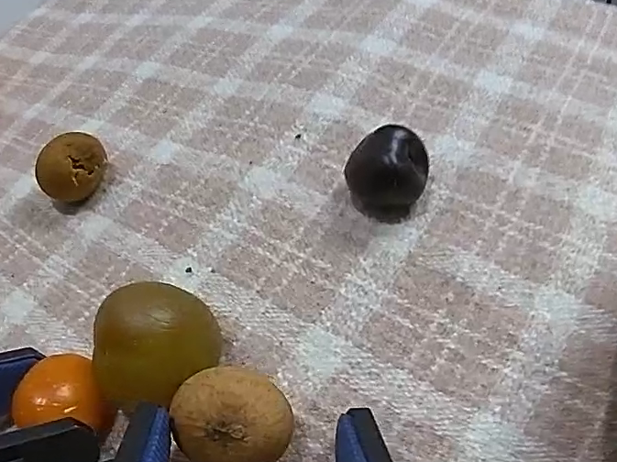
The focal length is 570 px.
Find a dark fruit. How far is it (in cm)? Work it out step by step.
Pixel: (387, 173)
Opposite edges: (360, 206), (417, 134)
Apparent span = √((417 − 360)² + (206 − 134)²) = 92 px
Actual span ≈ 2.6 cm
Distance from the camera = focal length × actual span / apparent span = 570 × 2.6 / 92 = 16.1 cm
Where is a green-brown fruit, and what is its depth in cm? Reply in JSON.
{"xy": [158, 335], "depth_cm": 12.8}
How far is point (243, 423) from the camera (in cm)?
11.5
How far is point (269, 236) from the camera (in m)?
0.166
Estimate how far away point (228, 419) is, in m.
0.115
